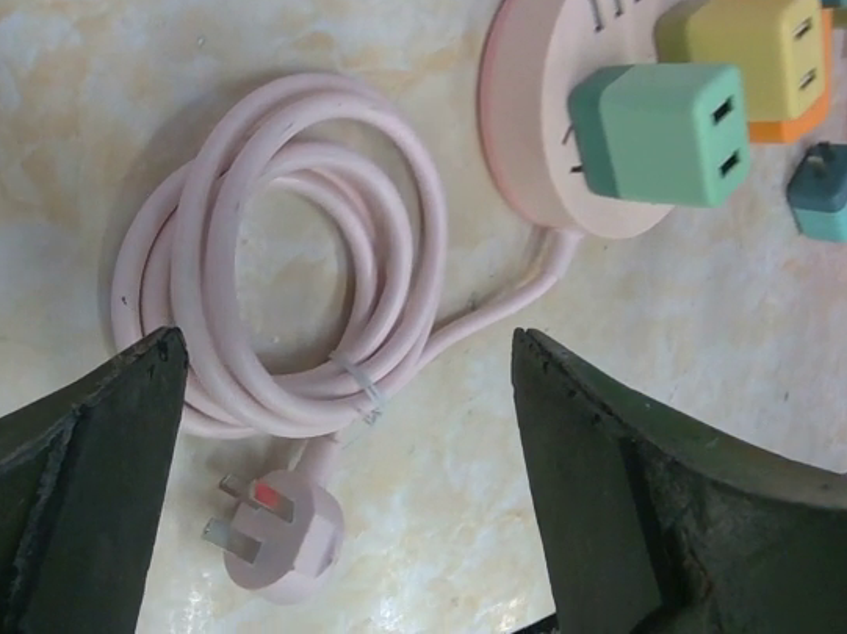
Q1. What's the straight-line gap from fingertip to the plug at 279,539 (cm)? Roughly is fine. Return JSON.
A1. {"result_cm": 8}

